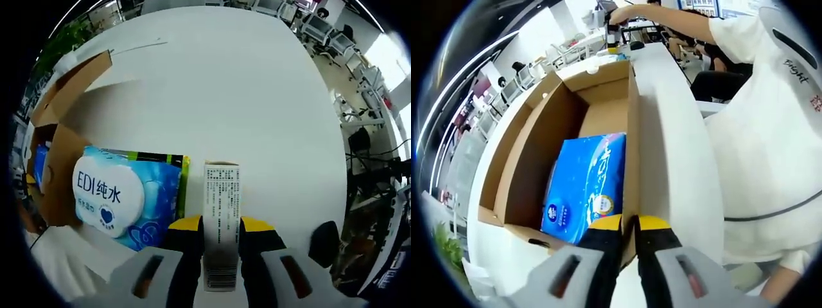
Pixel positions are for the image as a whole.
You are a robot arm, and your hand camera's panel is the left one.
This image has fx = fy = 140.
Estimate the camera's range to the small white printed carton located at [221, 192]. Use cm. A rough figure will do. 9 cm
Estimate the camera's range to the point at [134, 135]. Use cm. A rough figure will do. 18 cm
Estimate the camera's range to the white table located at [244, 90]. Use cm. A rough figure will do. 21 cm
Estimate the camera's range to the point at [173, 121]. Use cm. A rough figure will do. 18 cm
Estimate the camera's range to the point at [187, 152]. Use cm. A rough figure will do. 17 cm
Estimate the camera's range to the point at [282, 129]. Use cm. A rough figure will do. 19 cm
